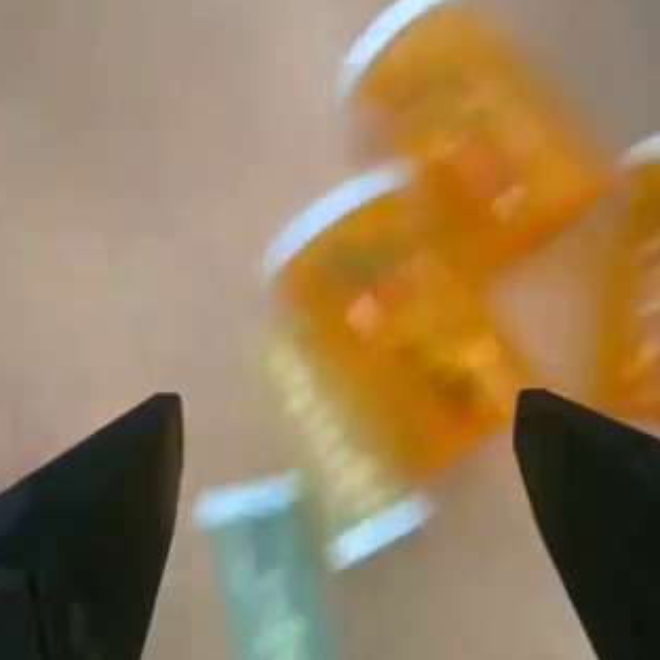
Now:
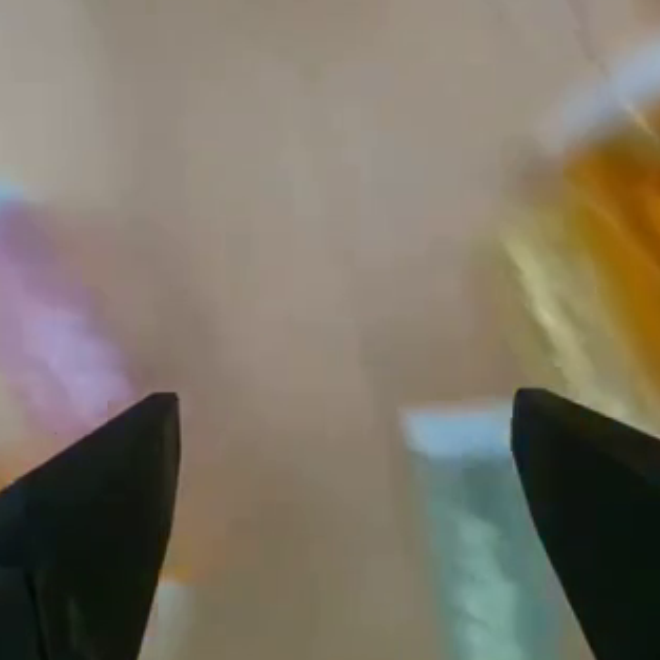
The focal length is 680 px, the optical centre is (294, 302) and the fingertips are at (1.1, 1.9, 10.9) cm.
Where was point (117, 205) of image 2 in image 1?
out of view
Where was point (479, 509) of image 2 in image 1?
[269, 558]
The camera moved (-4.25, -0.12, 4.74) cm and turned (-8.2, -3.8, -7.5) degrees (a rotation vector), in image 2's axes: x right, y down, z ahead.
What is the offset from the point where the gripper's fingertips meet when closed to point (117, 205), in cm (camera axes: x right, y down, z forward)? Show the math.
Match in image 1: out of view, so can't triangulate
Estimated depth ≈ 16.7 cm
Right of the camera = (x − centre x) × depth / focal length = (117 − 294) × 16.7 / 680 = -4.3 cm
Down from the camera = (y − centre y) × depth / focal length = (205 − 302) × 16.7 / 680 = -2.4 cm
Offset = (right, down, depth) − fingertips = (-4.3, -2.4, 16.7) − (1.1, 1.9, 10.9) = (-5.4, -4.3, 5.8) cm
Between the fingers? no
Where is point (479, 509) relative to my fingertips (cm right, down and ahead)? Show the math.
Match in image 1: (269, 558)
Lens distortion: small
Without the rotation = (269, 558) rotated by (8.2, 3.8, 7.5) degrees = (289, 450)
Parallax in x = 289 − 479 = -190 px
Pixels from centre = 289 − 294 = -5 px
Depth = (focal length × move right − pixels from centre × move ahead) / parallax = (680 × (-4.25) − (-5) × 4.74) / (-190) = (-2890 − (-23.7)) / (-190) = -2866.3 / (-190) = 15.1 cm
Right of the camera = (x − centre x) × depth / focal length = (479 − 294) × 15.1 / 680 = 4.1 cm
Down from the camera = (y − centre y) × depth / focal length = (509 − 302) × 15.1 / 680 = 4.6 cm
Offset = (right, down, depth) − fingertips = (4.1, 4.6, 15.1) − (1.1, 1.9, 10.9) = (3.0, 2.7, 4.2) cm
Between the fingers? no
